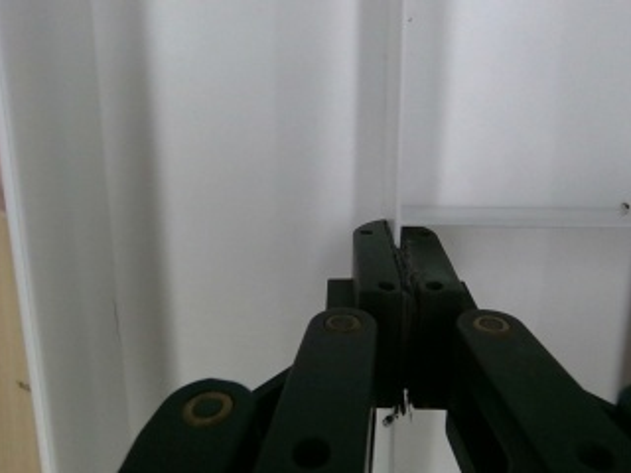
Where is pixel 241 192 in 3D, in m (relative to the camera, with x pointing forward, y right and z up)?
(0.183, -0.030, 0.019)

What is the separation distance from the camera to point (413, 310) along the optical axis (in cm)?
8.5

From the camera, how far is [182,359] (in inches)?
7.74

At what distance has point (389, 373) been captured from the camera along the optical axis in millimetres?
84

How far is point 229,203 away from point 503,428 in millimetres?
148

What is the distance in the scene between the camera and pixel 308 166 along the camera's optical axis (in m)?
0.18

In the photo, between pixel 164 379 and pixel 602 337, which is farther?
pixel 164 379

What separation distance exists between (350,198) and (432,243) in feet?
0.23

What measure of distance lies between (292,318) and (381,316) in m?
0.11

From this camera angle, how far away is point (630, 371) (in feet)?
0.56

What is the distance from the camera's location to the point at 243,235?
0.18 meters

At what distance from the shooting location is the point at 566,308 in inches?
6.72

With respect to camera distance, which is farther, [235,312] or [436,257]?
[235,312]

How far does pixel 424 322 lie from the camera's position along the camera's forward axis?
82 mm

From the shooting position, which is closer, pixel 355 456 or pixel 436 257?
pixel 355 456

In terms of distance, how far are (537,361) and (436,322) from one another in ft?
0.07

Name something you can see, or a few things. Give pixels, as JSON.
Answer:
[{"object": "tray", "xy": [233, 148]}]

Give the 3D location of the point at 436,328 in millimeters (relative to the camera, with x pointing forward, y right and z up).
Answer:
(81, 24, -18)
